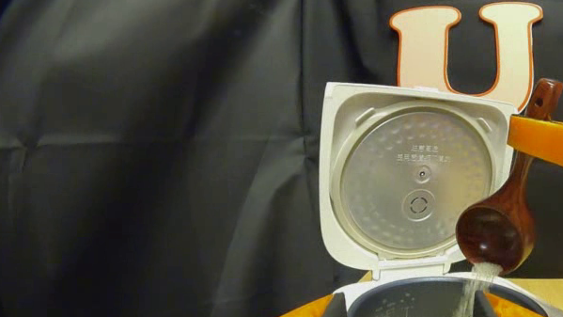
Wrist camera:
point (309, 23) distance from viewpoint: 800 millimetres
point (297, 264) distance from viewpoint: 706 millimetres
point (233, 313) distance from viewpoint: 611 millimetres
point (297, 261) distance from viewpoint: 707 millimetres
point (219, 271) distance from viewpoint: 621 millimetres
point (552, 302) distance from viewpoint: 350 millimetres
